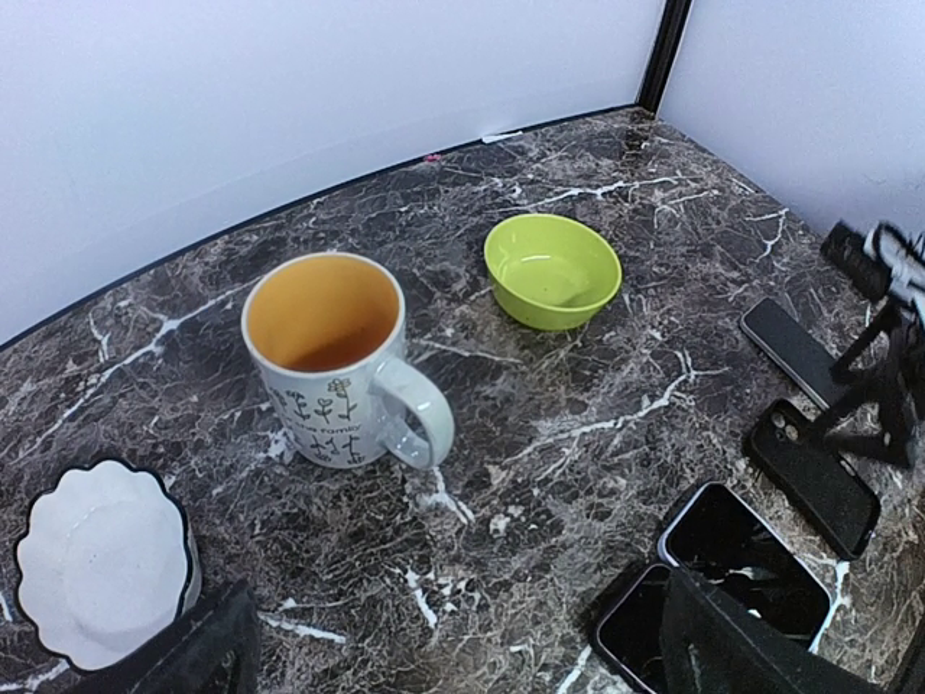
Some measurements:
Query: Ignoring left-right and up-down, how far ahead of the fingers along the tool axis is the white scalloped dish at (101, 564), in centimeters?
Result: 10.9 cm
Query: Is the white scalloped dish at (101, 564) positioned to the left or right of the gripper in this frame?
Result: left
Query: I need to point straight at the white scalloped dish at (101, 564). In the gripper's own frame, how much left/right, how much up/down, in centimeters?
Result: left by 23.7 cm, then down by 14.7 cm
